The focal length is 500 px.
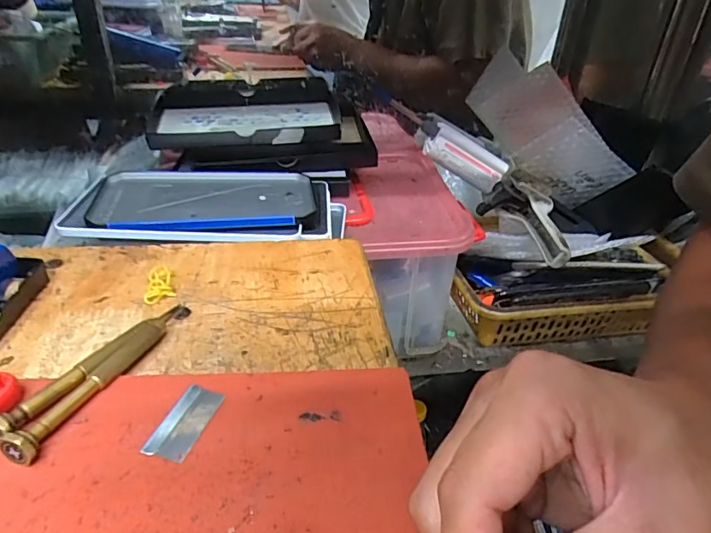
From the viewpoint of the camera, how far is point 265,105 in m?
0.527

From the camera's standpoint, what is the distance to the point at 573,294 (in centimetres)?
51.1

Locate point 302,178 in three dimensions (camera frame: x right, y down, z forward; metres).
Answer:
(-0.049, -0.082, 0.463)

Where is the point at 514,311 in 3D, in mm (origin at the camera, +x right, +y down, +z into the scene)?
(160, 45, 501)

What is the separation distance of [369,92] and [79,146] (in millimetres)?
469

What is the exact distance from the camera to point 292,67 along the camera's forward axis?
86.8cm

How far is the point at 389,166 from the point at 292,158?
0.136 metres

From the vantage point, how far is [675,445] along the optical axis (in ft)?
0.492

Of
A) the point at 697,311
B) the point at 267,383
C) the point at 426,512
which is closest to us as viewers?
the point at 426,512

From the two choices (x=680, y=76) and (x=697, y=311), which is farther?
(x=680, y=76)

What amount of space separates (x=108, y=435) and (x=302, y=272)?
0.509 ft

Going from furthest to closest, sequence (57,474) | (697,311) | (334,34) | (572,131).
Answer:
(334,34)
(572,131)
(697,311)
(57,474)

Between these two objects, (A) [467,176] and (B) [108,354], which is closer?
(B) [108,354]

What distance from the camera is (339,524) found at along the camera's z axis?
0.182 metres

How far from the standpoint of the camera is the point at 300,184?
461 millimetres

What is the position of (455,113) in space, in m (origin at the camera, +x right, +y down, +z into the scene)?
(0.115, -0.177, 0.576)

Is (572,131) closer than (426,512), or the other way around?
(426,512)

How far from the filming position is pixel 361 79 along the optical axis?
1.767 feet

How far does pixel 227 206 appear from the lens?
0.420 metres

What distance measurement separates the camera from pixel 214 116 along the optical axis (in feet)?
1.670

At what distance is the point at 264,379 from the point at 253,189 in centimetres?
24.3

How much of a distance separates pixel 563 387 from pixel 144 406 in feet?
0.580

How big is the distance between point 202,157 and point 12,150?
1.328 ft
